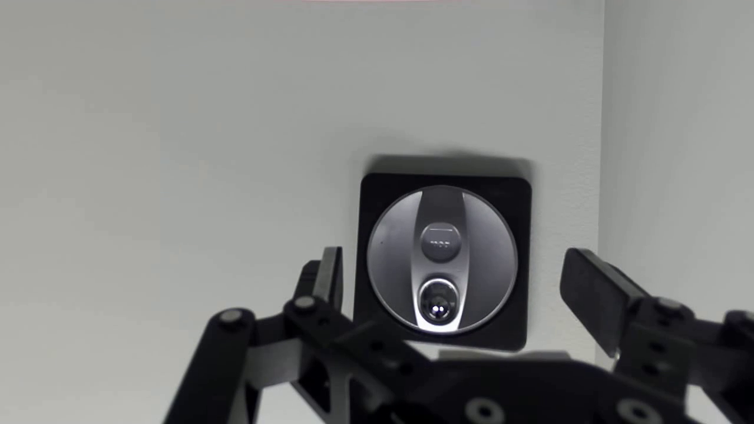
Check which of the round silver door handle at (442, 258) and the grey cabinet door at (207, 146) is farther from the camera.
the grey cabinet door
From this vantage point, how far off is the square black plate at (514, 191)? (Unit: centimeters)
21.4 cm
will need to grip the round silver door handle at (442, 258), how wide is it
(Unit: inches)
3.1 in
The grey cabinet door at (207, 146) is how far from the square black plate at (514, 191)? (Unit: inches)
7.1 in
